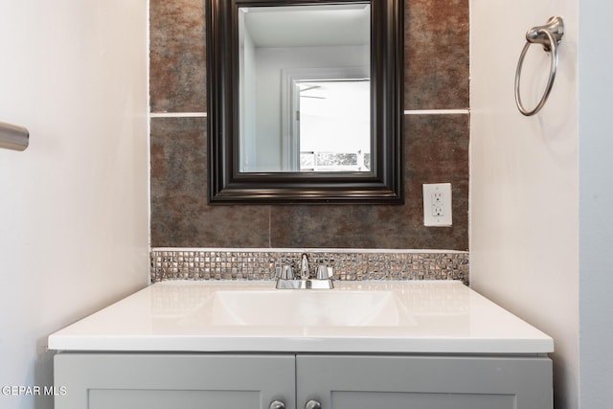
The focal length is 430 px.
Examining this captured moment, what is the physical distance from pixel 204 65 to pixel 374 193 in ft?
2.04

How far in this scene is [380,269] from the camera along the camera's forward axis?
4.04ft

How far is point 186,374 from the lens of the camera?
0.73m

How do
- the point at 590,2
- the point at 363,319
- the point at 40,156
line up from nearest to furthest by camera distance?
1. the point at 590,2
2. the point at 40,156
3. the point at 363,319

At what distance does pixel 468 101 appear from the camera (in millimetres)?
1224

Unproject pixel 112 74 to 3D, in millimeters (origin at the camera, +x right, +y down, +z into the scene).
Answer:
(-484, -325, 1064)

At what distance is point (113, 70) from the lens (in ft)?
3.51

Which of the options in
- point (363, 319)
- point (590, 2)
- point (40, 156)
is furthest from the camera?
point (363, 319)

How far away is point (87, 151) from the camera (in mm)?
955

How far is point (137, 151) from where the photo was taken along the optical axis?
1.20m

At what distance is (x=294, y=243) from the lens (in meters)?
1.25

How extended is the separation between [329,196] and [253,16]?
578 millimetres

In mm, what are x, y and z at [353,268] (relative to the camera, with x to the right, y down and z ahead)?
(137, 186, 1233)

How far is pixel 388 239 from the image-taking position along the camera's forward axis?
4.06 feet

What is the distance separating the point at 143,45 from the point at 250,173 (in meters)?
0.48

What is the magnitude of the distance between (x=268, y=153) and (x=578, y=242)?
0.81 m

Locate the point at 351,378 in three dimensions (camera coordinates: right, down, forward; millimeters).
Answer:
(76, 296, 724)

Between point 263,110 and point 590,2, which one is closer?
point 590,2

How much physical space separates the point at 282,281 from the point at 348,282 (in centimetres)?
19

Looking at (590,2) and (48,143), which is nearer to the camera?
(590,2)

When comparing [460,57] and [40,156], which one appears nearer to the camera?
[40,156]

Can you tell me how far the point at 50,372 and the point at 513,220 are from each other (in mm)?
991

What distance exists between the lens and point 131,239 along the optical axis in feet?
3.81
